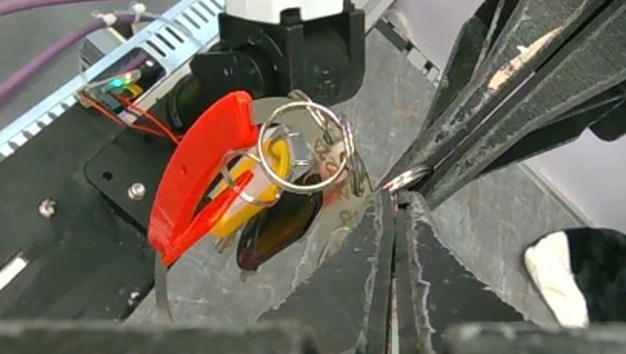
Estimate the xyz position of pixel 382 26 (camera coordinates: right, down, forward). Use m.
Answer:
(0.073, -0.156, 0.679)

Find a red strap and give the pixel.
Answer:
(199, 170)

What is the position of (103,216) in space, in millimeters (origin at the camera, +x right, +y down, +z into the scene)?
(-127, 23, 435)

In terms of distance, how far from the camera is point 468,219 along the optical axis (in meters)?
0.608

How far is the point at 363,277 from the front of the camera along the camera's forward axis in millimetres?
97

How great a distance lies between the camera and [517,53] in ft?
0.499

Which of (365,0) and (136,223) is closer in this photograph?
(136,223)

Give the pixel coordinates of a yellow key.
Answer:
(273,170)

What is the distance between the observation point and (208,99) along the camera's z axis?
0.420 meters

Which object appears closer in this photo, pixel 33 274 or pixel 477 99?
pixel 477 99

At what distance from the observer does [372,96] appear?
61.4 cm

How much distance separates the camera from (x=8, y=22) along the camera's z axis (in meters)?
0.457

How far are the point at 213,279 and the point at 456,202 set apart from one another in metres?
0.252

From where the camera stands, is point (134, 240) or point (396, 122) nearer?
point (134, 240)

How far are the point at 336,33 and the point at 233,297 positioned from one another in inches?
7.44

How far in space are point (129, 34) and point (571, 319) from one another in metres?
0.456

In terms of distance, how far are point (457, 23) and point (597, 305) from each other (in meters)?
0.324

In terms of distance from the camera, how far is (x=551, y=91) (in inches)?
5.92

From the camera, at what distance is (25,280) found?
39.9 cm
